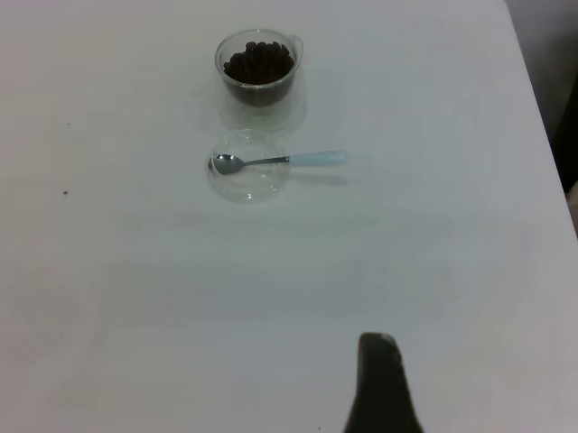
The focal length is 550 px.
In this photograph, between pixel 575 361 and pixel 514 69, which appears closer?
pixel 575 361

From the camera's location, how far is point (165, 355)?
0.48 m

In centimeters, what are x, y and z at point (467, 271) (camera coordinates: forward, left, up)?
(51.4, -17.0, -4.6)

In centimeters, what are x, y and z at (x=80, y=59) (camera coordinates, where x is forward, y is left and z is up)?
(66.9, 24.5, 19.6)

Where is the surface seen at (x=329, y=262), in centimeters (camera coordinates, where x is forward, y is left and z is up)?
(52.1, -4.3, -4.0)

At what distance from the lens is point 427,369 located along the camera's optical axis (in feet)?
1.53

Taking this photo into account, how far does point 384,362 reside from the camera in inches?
4.27

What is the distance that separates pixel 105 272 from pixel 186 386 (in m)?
0.14

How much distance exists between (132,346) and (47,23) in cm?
45.8

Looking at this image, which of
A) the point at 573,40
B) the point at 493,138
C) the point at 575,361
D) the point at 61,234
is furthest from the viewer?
the point at 573,40

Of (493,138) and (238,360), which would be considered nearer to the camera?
(238,360)

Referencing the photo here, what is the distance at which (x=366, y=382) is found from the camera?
0.10 metres

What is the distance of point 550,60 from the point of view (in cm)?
96.0

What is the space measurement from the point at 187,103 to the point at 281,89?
0.398 feet

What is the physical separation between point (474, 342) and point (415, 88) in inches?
11.87

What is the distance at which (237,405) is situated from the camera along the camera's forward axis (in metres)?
0.46

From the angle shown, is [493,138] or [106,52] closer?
[493,138]

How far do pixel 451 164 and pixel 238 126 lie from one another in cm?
23.2

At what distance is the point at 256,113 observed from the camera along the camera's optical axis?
616 mm

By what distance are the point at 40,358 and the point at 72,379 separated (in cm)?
3.6

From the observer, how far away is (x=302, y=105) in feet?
2.05

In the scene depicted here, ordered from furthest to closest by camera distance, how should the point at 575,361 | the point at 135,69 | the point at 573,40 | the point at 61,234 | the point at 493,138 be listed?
the point at 573,40 > the point at 135,69 > the point at 493,138 > the point at 61,234 > the point at 575,361

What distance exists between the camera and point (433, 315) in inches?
19.36
